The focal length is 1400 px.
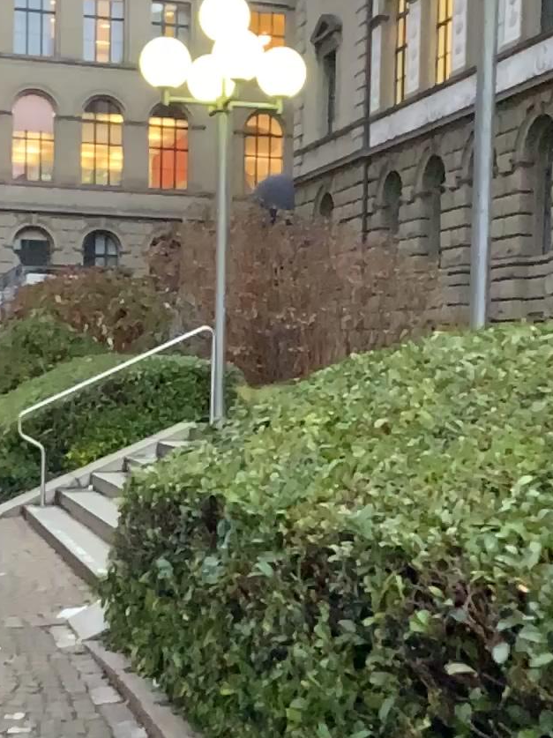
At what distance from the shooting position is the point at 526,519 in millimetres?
3309

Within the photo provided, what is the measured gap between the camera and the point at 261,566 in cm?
444

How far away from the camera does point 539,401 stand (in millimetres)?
4268

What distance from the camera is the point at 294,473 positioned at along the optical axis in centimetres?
484

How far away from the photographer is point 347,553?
3.88m

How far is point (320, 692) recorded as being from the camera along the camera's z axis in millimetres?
3688
